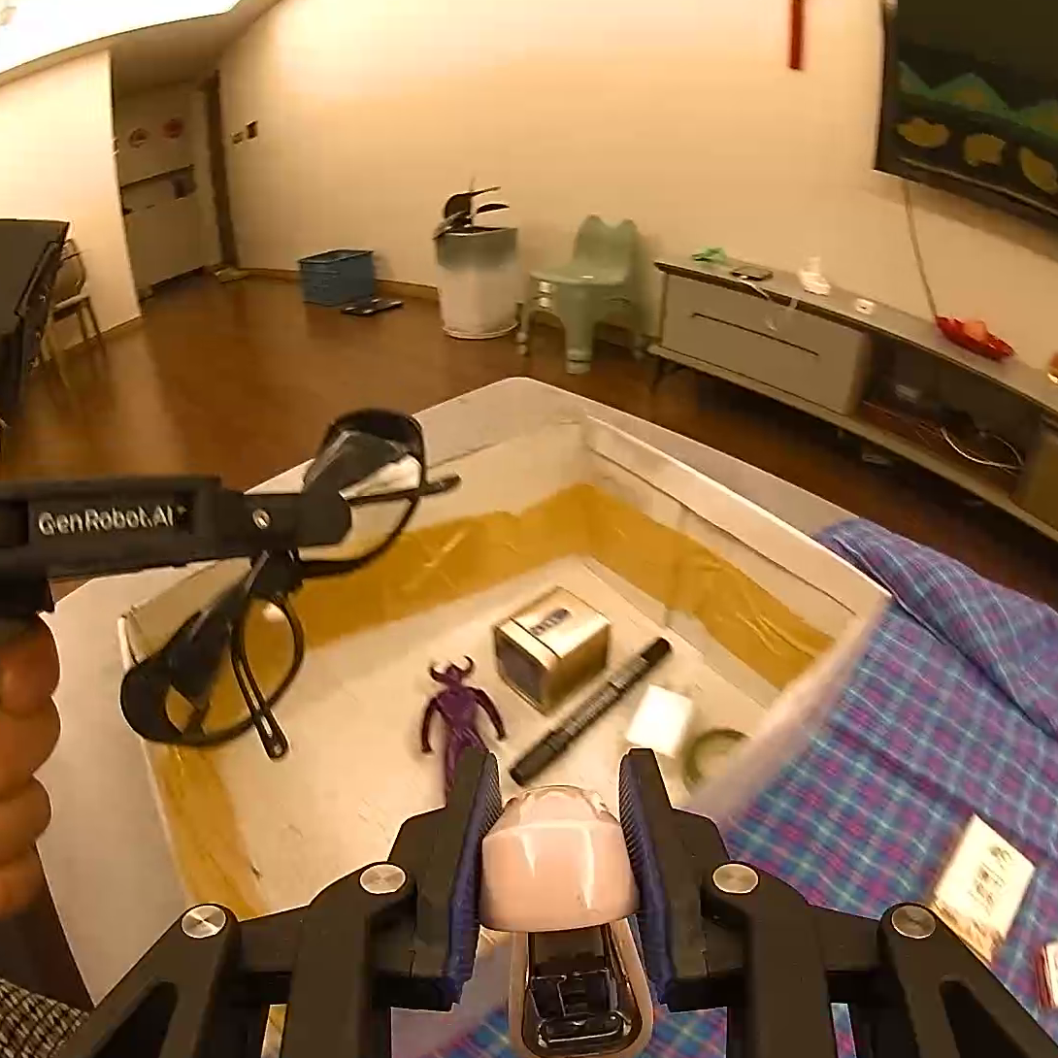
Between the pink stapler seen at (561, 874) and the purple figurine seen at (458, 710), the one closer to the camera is the pink stapler.
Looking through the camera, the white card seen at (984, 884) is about 22.7 centimetres away.
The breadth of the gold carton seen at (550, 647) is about 6.7 centimetres.
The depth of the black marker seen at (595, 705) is 33.8 centimetres.
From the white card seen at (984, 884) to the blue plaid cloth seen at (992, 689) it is 18.1 centimetres.
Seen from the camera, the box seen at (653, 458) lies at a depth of 33.6 centimetres.
